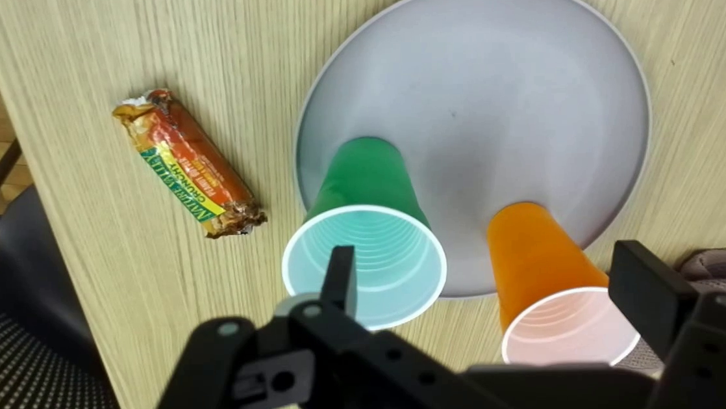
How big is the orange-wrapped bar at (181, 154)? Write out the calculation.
Real size ≈ 11.7 cm
Edges: (137, 98), (243, 233)
Apparent size = √((243 − 137)² + (233 − 98)²) = 172 px
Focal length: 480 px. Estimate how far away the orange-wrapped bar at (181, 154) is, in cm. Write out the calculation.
Distance = focal length × real size / apparent size = 480 × 11.7 / 172 = 32.7 cm
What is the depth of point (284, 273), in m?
0.272
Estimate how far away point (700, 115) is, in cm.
35.4
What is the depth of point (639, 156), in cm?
36.6
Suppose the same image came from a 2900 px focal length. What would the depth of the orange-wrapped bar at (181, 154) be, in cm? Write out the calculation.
Distance = focal length × real size / apparent size = 2900 × 11.7 / 172 = 197.3 cm
